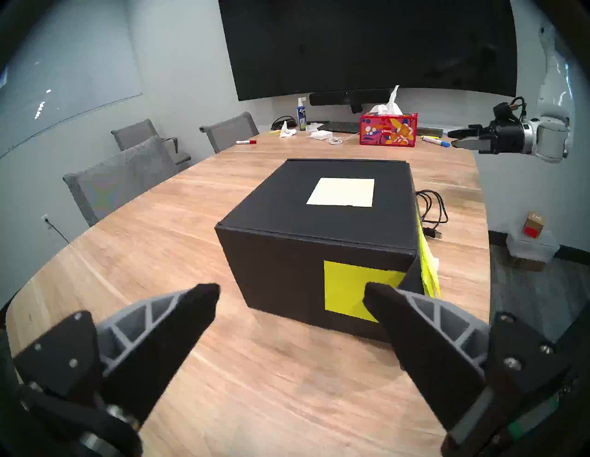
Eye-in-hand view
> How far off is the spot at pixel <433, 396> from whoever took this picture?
About 6.1 cm
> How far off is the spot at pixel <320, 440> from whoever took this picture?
About 19.1 cm
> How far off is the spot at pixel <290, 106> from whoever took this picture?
About 152.1 cm
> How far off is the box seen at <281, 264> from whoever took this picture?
About 24.6 cm
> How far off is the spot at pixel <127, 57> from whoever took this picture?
About 185.4 cm
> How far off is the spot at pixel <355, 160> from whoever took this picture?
About 37.0 cm
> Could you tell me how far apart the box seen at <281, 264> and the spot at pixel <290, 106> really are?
About 155.6 cm
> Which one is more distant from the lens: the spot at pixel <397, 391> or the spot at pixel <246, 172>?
The spot at pixel <246, 172>
